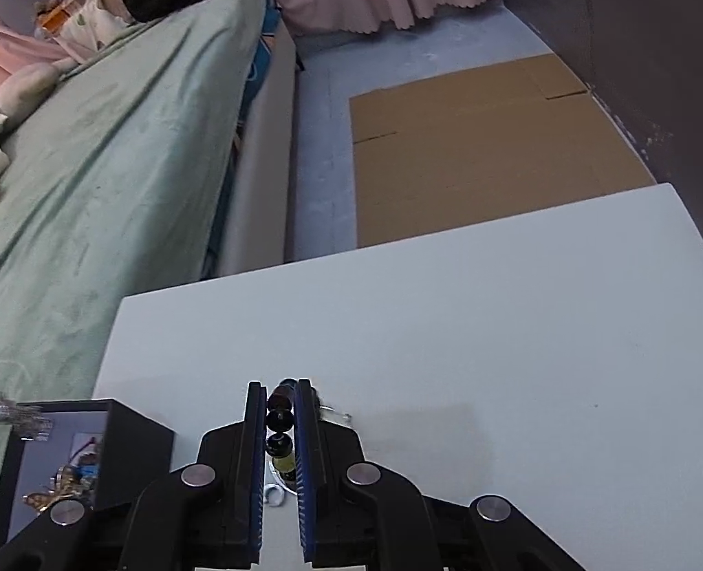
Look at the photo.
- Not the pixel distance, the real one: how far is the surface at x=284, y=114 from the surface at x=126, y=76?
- 419 mm
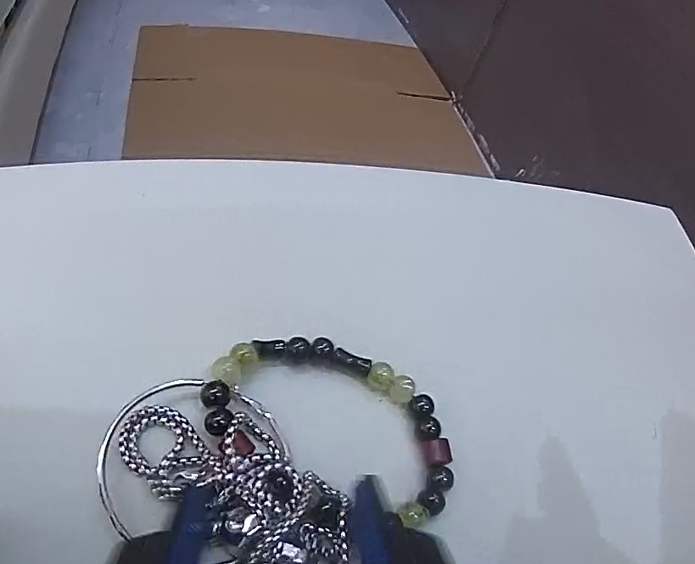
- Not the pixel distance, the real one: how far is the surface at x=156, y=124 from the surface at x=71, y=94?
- 206 mm
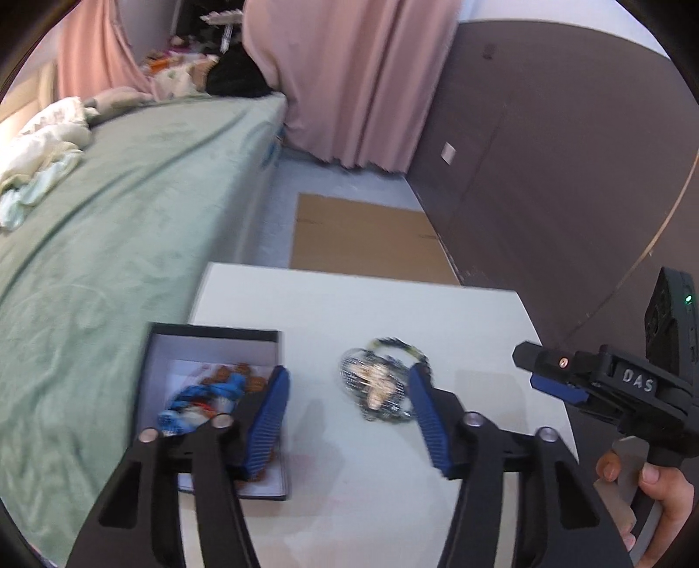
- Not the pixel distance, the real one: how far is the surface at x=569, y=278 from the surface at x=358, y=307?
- 650 mm
